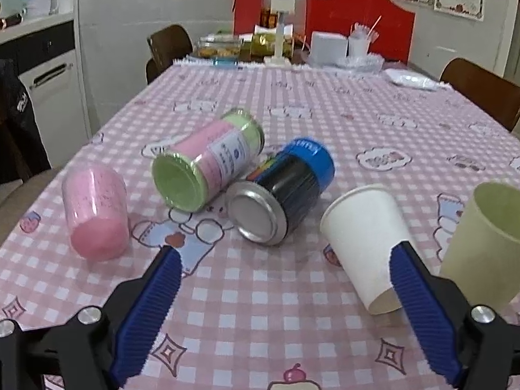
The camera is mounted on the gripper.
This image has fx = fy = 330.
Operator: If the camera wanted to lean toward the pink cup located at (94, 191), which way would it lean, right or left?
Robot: left
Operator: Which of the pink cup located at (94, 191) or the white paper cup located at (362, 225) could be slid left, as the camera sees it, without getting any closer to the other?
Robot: the pink cup
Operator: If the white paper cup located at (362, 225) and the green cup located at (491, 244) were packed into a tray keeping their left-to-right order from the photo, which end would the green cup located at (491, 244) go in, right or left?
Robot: right
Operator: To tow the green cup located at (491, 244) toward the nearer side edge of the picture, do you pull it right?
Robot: yes
